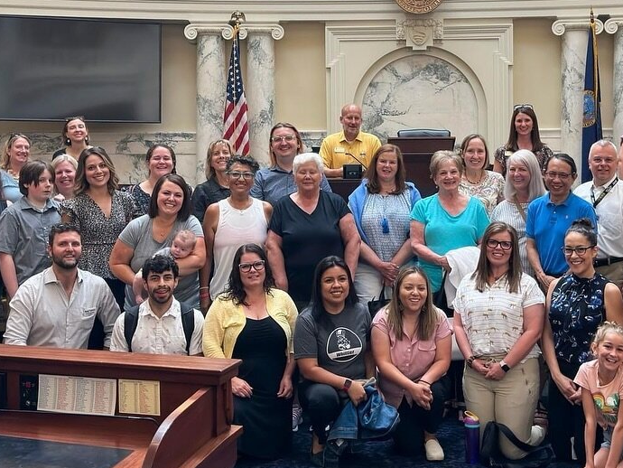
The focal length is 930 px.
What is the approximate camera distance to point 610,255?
197 inches

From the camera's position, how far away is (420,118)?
10.6 meters

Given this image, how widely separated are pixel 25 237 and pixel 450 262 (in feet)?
7.52

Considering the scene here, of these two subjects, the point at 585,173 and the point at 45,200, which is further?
the point at 585,173

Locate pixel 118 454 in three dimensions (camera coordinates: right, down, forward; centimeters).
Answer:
(-53, 61, 270)

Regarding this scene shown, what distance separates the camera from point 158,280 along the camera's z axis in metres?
4.23

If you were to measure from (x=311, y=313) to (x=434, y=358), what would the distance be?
692 mm

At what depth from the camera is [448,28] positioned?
1033cm

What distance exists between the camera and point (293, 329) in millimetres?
4885

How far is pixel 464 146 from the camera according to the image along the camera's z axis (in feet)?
19.1

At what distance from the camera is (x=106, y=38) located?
1046 cm

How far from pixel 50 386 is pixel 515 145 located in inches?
167

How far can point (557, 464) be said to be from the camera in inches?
189

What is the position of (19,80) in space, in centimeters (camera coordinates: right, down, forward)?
(-320, -169, 1035)

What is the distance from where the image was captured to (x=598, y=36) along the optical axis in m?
10.0

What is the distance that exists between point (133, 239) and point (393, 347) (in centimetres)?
148

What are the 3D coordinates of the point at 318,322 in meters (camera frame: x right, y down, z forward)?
(0.04, 0.45, 4.81)

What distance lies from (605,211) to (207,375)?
2.96 meters

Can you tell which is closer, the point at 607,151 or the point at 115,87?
the point at 607,151

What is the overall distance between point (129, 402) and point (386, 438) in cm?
220
